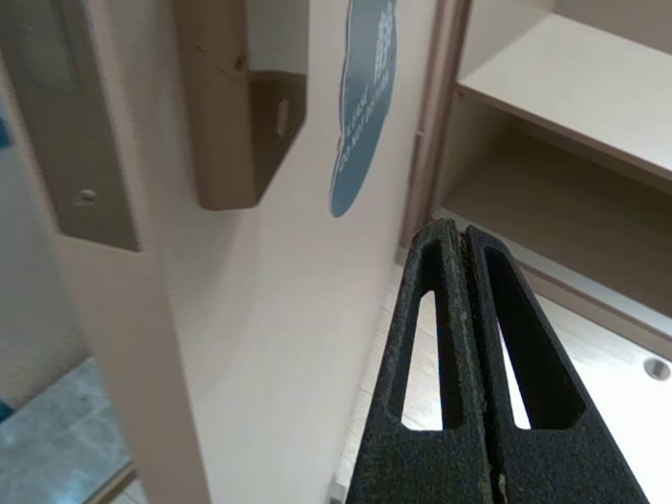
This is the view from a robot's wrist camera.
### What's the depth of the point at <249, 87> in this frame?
213 mm.

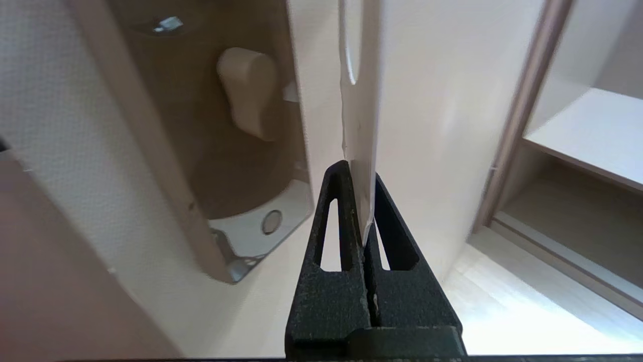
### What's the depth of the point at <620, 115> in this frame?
1025 mm.

